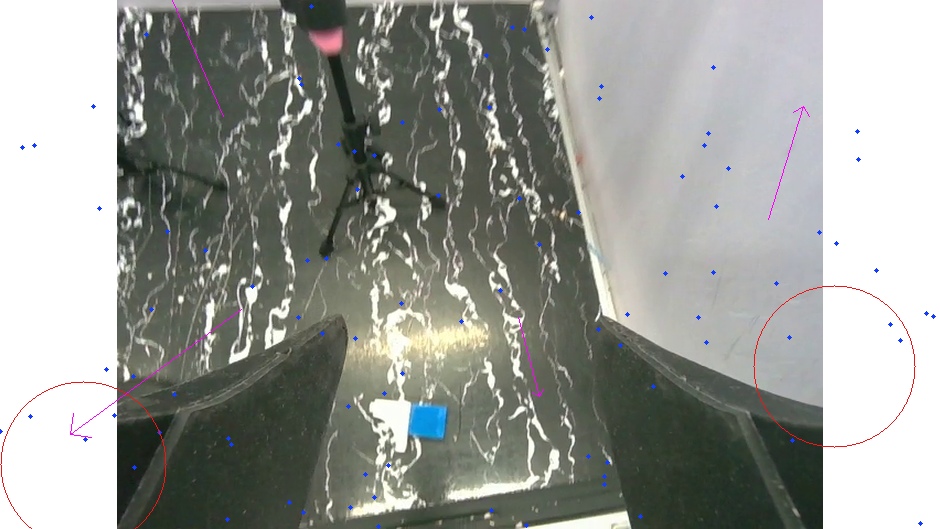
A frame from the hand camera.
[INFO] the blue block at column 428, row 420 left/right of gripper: left
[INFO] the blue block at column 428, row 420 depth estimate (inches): 18.0
